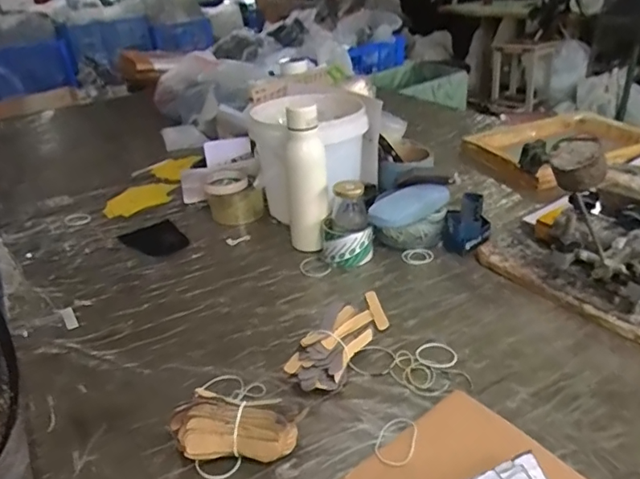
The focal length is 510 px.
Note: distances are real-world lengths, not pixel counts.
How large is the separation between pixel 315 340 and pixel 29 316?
43.4 cm

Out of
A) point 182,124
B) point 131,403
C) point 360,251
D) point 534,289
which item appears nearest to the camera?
point 131,403

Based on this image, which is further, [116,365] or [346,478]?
[116,365]

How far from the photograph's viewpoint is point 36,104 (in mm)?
1856

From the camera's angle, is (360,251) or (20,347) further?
(360,251)

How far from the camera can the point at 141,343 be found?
26.68 inches

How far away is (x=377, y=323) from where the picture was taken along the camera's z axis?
0.683 metres

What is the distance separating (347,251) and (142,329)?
1.050 ft

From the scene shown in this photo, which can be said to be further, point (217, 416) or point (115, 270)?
point (115, 270)

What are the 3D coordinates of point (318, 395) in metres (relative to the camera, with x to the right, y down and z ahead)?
(-0.001, 0.176, 0.579)

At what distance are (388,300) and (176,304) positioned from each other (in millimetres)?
309

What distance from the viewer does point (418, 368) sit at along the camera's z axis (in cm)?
60.8

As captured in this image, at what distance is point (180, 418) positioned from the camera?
51.2 cm

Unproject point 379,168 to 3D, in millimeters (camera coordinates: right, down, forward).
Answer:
(110, -131, 944)

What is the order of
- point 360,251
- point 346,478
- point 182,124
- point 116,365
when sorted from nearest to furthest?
point 346,478
point 116,365
point 360,251
point 182,124

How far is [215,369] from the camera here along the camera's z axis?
62.3 cm

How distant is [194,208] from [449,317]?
0.573 meters

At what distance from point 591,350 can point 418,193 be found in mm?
345

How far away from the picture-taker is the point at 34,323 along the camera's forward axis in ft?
2.347

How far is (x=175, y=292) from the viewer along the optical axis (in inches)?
30.74

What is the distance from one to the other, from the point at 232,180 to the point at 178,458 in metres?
0.583

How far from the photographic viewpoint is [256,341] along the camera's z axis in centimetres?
67.2

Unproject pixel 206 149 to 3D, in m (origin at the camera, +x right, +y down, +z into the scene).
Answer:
(-0.248, -0.195, 1.118)
